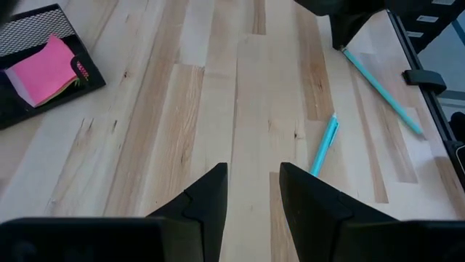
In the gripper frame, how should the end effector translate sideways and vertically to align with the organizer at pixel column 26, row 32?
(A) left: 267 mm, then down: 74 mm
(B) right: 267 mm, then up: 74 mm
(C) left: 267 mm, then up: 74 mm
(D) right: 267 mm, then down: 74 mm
C
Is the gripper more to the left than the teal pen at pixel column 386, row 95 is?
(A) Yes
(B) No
A
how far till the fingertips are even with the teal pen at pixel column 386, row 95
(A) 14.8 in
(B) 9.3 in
B
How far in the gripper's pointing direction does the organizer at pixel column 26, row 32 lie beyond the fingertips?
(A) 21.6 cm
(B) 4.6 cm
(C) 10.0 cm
A
